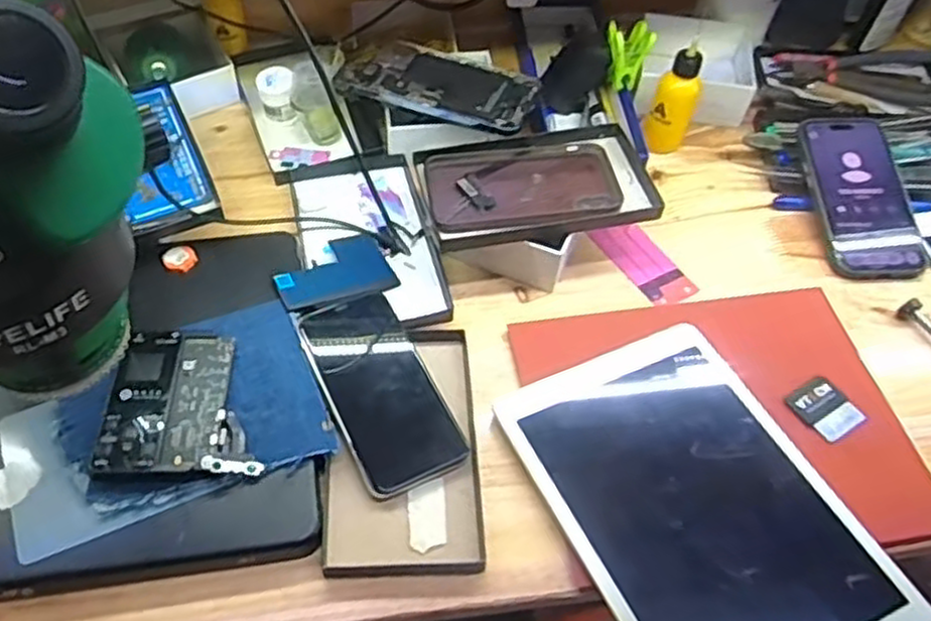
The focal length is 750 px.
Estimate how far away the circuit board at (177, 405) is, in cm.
50.4
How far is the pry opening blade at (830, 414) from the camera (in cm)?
52.4
